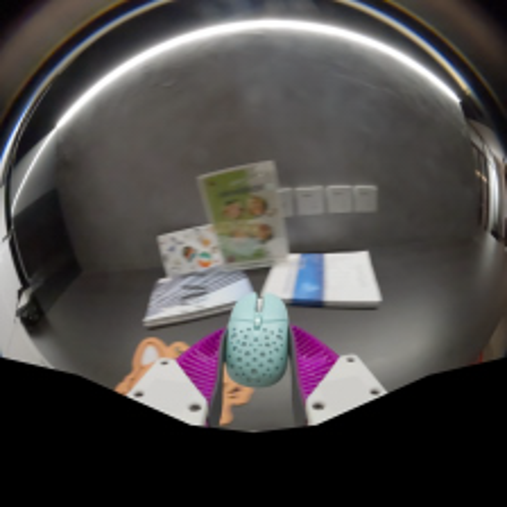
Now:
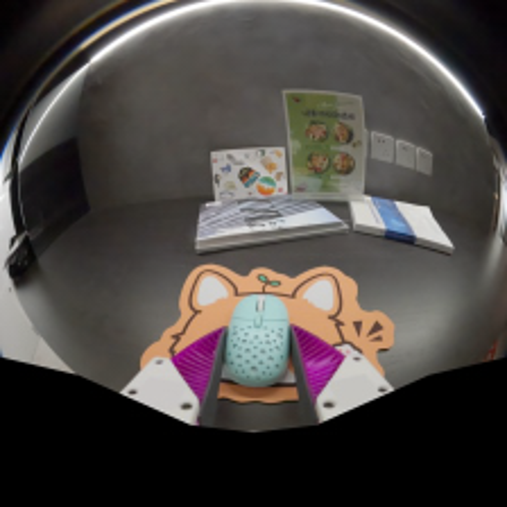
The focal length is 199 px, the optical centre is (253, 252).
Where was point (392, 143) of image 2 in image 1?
[321, 193]
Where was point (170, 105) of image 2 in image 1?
[124, 192]
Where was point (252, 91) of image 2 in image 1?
[181, 175]
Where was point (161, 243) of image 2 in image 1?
[128, 317]
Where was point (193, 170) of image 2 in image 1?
[151, 248]
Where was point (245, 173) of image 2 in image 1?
[186, 251]
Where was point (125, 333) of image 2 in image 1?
[109, 376]
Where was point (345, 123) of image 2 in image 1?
[257, 195]
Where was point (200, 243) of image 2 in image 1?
[147, 322]
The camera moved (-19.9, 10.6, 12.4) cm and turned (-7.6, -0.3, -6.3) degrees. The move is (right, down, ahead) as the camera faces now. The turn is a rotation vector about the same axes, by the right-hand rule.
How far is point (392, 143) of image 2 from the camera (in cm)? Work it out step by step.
Match in image 1: (321, 193)
Lens distortion: too large to triangulate
Estimated depth ≈ 43.3 cm
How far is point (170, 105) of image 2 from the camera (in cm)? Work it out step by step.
Match in image 1: (124, 192)
Lens distortion: too large to triangulate
Estimated depth ≈ 45.4 cm
